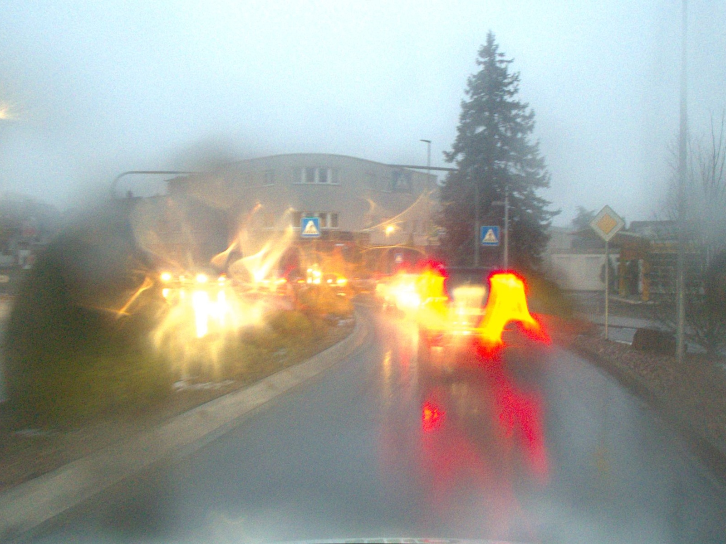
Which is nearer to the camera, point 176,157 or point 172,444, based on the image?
point 172,444

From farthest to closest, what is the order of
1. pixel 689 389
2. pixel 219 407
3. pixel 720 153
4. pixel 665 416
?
pixel 720 153, pixel 689 389, pixel 665 416, pixel 219 407

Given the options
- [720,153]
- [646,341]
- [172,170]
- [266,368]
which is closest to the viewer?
[266,368]

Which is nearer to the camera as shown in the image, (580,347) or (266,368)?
(266,368)

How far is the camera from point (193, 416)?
7.18 metres

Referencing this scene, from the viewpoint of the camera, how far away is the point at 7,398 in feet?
21.9

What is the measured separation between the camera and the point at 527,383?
12.3 metres

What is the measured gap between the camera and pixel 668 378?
1026 centimetres

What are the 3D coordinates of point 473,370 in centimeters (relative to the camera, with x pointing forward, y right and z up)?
(1235, 186, -158)

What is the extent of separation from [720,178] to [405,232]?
2198 inches

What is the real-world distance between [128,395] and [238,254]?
60820 millimetres

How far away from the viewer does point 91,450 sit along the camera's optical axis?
19.3 feet

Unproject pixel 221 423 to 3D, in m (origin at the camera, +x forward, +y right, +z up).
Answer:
(7.16, -1.38, -1.41)

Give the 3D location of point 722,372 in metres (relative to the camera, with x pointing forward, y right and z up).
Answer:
(11.29, 5.55, -1.48)

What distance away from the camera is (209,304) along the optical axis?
48.0 meters

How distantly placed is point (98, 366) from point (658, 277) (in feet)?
41.6

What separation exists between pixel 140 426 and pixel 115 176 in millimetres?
29575

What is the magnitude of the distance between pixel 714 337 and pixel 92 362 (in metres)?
13.2

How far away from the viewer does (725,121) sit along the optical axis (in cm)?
1536

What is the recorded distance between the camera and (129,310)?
6.61 m

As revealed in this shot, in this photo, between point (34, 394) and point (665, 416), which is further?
point (665, 416)

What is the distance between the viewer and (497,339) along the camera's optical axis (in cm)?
1232

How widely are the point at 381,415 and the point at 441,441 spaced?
4.77m
